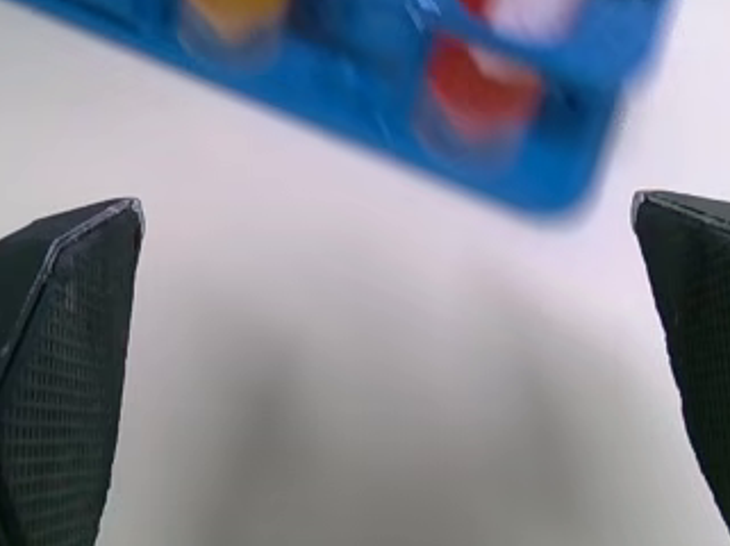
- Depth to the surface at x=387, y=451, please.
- Close to 6.7 in.
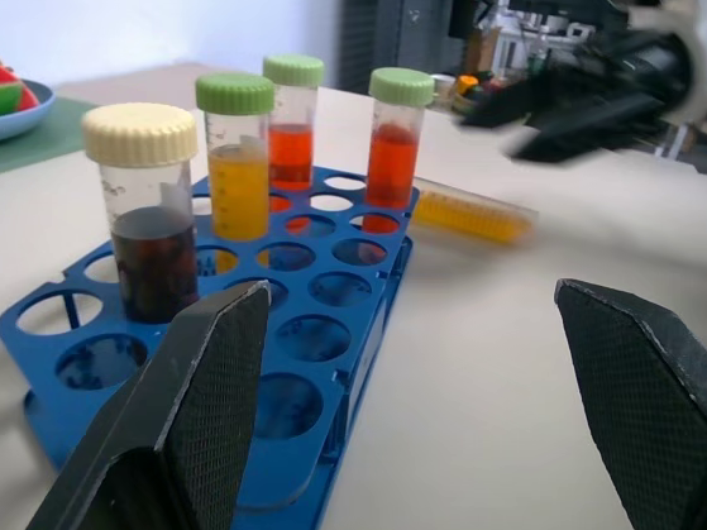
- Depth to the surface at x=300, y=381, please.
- Close to 6.9 in.
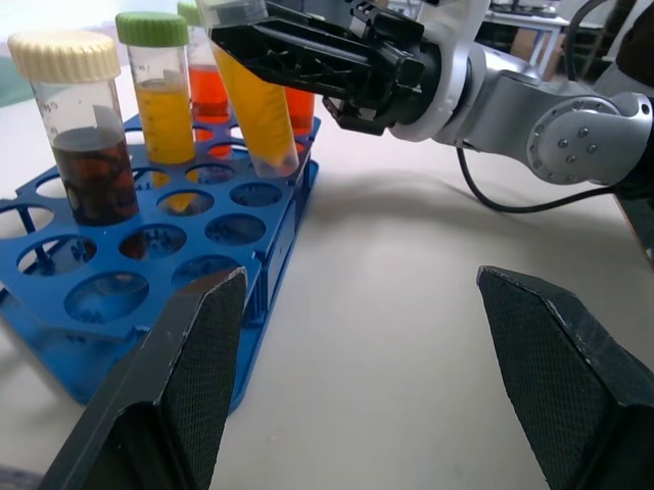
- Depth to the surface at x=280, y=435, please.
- Close to 6.2 in.
